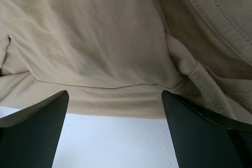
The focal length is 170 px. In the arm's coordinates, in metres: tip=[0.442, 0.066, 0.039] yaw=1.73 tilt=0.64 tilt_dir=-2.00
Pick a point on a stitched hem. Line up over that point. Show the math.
Stitched hem: pixel (218, 9)
Going straight down, the gripper lands at: (124, 84)
Gap right in the picture ≈ 0.059 m
Gap up in the picture ≈ 0.074 m
Picture right, in the arm's axes = (cos(yaw), sin(yaw)) = (cos(1.73), sin(1.73)) = (-0.159, 0.987)
Picture up, in the arm's axes = (-sin(yaw), cos(yaw)) = (-0.987, -0.159)
Move = gap right × picture right + gap up × picture up = 0.059 × (-0.159, 0.987) + 0.074 × (-0.987, -0.159) = (-0.082, 0.046) m
Target = tip + move = (0.442, 0.066) + (-0.082, 0.046) = (0.360, 0.112) m
Length of the move = √((-0.082)² + 0.046²) = 0.094 m
Lined up to begin with (within 0.02 m)? 0.094 ≥ 0.02, so no
